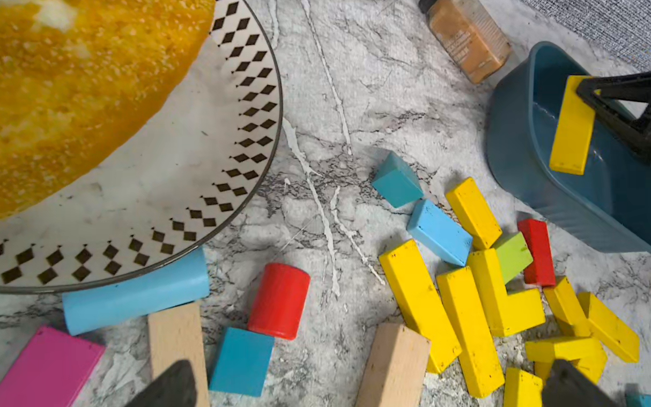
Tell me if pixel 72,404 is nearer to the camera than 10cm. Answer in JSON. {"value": false}
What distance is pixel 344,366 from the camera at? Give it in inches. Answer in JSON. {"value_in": 9.8}
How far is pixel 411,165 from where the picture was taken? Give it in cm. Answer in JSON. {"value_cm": 31.0}
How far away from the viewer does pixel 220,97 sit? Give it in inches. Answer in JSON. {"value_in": 9.5}
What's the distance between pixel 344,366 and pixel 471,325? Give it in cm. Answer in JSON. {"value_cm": 10.8}
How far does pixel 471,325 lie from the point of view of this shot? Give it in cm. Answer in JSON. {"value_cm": 28.2}
